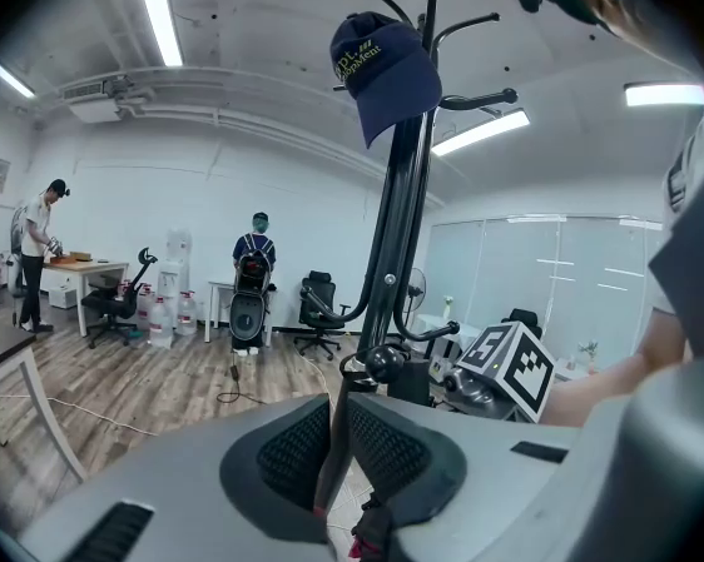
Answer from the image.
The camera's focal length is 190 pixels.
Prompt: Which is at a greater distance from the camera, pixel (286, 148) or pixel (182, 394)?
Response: pixel (286, 148)

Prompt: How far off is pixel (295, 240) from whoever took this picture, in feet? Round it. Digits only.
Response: 9

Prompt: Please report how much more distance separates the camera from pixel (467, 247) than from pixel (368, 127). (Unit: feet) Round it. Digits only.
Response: 9

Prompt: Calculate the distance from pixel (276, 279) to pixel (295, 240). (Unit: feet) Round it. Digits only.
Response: 2

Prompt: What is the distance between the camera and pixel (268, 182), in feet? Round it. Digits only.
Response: 8

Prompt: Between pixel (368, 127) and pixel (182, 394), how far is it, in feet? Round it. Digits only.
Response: 6

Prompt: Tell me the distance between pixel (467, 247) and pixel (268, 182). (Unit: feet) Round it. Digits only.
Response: 11

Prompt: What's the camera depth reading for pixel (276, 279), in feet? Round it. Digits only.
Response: 9

